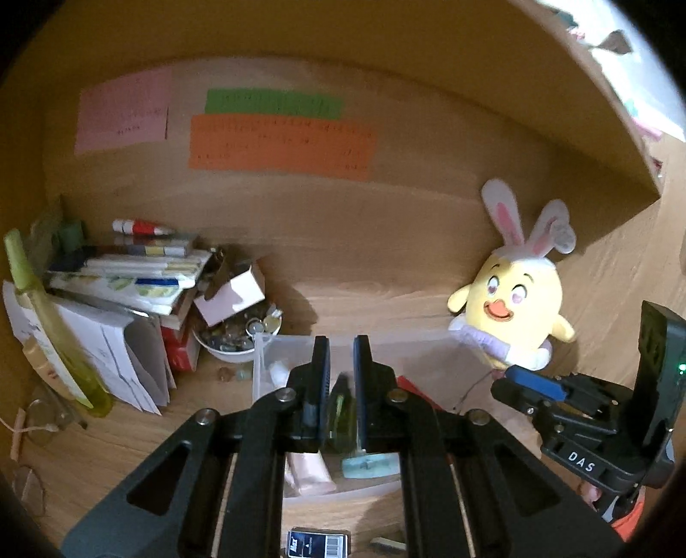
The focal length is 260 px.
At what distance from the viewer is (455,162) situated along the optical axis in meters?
0.298

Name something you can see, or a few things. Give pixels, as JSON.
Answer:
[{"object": "pink tube", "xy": [311, 472]}, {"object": "yellow-green bottle", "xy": [56, 335]}, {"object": "green bottle", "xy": [341, 412]}]

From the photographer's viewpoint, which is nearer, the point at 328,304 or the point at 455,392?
the point at 455,392

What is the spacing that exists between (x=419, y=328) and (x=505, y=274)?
0.615 ft

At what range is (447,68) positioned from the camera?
17.6 cm

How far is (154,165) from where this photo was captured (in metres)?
0.221

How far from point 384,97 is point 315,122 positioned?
3.27 inches

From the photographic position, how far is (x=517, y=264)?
0.300 meters

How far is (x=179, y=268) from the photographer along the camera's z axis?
20.7 centimetres

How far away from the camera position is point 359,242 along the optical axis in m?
0.336

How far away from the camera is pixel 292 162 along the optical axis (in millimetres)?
264

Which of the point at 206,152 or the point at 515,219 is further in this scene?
the point at 515,219

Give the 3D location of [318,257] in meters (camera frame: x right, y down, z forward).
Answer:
(-0.031, -0.025, 0.335)

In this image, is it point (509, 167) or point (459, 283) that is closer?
point (509, 167)

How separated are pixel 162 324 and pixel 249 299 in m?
0.097

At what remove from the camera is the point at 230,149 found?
0.240m

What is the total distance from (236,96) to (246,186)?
0.104 metres

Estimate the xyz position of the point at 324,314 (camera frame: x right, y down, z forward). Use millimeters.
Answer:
(-26, 55, 386)
